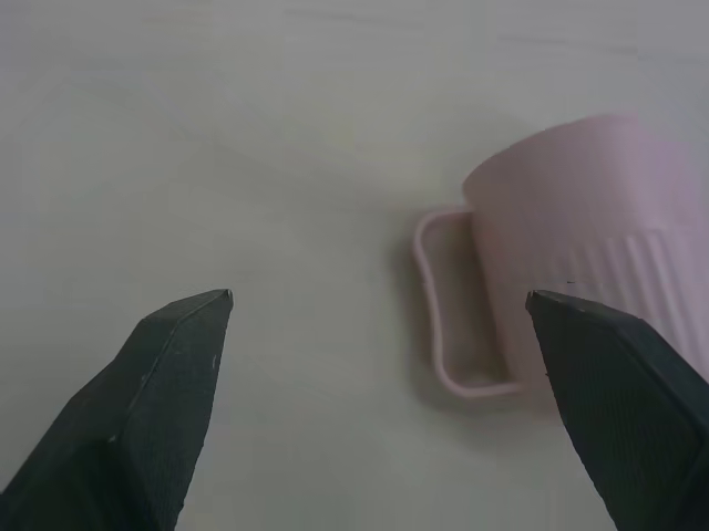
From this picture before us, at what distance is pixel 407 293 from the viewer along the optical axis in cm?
17.3

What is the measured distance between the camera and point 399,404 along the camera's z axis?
156 mm

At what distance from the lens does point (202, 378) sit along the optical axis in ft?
0.259

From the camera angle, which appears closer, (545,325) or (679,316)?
(545,325)

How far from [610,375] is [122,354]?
0.076 meters

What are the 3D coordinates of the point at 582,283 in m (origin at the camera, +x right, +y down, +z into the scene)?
(0.073, 0.005, 0.139)

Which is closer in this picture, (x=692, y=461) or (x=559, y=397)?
(x=692, y=461)

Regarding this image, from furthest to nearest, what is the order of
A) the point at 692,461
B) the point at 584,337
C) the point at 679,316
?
the point at 679,316 → the point at 584,337 → the point at 692,461

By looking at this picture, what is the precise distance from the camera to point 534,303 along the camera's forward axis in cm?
9.7

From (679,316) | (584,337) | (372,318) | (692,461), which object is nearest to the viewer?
(692,461)

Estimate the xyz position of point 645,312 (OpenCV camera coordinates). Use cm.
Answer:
(8.8, 1.4, 13.1)

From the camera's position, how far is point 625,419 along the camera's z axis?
6.6cm

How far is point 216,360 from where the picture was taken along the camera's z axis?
0.088 m

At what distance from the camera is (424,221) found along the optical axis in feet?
0.599

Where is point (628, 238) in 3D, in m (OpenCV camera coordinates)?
(0.085, -0.009, 0.134)

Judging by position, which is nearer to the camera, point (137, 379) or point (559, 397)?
point (137, 379)

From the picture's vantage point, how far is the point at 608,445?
69 mm

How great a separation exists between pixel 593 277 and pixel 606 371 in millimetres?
76

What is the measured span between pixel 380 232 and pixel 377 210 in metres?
0.010

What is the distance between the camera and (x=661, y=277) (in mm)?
131

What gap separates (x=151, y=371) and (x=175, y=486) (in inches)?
0.79
